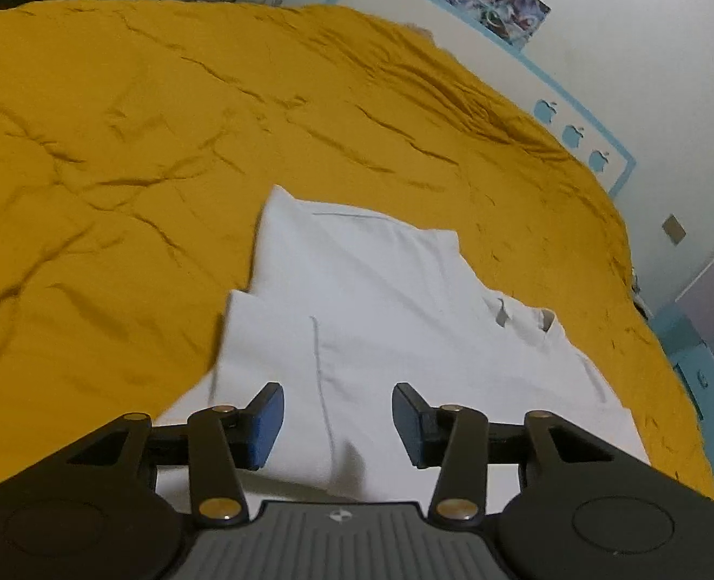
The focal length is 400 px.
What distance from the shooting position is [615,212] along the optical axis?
146.9 cm

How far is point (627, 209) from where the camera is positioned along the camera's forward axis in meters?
1.673

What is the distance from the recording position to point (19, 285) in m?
0.152

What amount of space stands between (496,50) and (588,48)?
45.4cm

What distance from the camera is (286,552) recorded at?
0.172 ft

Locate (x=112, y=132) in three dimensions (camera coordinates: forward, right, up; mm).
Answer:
(278, -203, 133)

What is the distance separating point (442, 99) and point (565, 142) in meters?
0.725

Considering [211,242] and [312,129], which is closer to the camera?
[211,242]

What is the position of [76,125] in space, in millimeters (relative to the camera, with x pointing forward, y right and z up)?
(256, -228, 138)

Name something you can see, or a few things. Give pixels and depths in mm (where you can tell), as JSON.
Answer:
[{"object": "mustard bedspread", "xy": [67, 151], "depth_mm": 232}, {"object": "half-folded white shirt", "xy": [365, 313]}]

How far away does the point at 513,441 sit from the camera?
9.4cm

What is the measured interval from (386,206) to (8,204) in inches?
15.39

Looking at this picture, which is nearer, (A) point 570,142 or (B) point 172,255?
(B) point 172,255

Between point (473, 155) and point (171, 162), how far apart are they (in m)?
0.983

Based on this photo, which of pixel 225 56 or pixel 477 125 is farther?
pixel 477 125

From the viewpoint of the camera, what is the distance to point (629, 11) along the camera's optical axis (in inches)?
49.06

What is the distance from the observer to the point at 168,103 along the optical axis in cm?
36.4

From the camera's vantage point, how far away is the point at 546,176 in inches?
53.88
